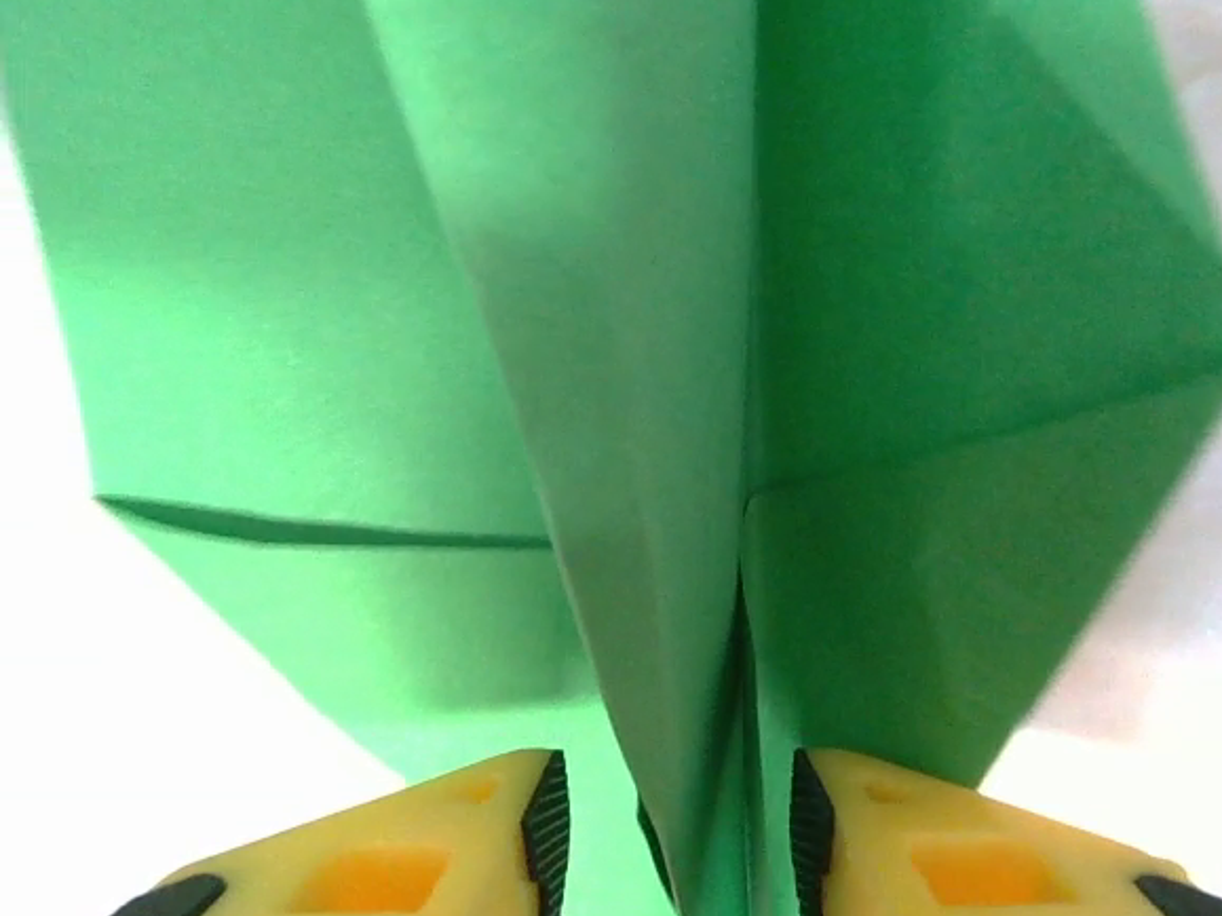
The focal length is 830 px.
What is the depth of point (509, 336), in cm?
8.7
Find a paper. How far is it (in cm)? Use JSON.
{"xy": [522, 307], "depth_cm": 8.5}
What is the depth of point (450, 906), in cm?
6.0
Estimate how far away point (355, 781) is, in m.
0.123
